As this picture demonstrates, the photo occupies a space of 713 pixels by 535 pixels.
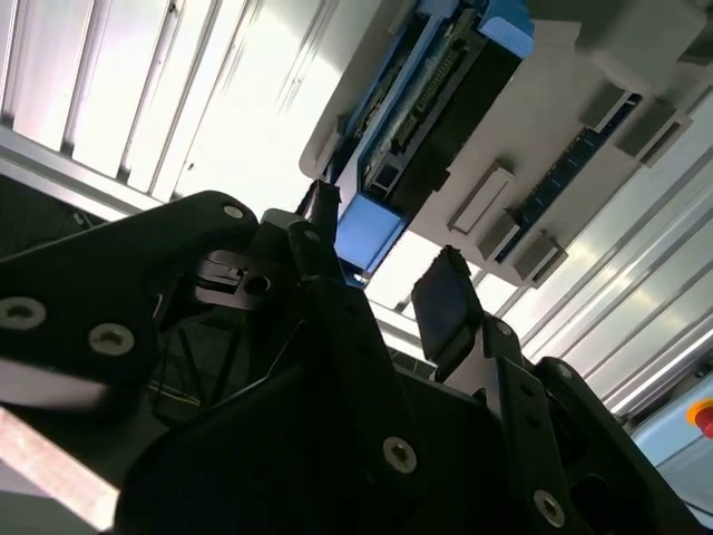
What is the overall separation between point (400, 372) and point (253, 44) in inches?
10.17

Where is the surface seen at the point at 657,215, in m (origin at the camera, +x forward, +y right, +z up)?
(0.339, 0.235, 0.039)

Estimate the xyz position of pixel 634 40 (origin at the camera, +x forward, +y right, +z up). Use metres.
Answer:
(0.145, 0.093, 0.074)

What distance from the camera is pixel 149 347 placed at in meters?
0.063

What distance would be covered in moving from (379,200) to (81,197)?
10.61 inches

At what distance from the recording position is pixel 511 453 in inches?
2.96

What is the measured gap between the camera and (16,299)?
0.060 m

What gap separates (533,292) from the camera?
14.80 inches

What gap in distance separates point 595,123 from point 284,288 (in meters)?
0.260

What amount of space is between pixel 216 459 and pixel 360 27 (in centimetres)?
27.5

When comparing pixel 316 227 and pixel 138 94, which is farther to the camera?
pixel 138 94

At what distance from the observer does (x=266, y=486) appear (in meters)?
0.061

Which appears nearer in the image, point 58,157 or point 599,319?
point 58,157

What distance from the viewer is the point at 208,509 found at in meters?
0.055

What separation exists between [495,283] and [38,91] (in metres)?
0.363

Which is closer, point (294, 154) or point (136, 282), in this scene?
point (136, 282)

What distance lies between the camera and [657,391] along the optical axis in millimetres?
435

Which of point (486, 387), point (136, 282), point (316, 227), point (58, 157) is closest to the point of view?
point (136, 282)

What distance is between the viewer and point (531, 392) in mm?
94

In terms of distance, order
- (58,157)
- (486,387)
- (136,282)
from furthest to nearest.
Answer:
(58,157) → (486,387) → (136,282)

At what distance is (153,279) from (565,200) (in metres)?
0.317

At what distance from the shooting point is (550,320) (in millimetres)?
392

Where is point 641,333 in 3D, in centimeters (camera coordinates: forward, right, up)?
(39.9, 26.1, -6.2)
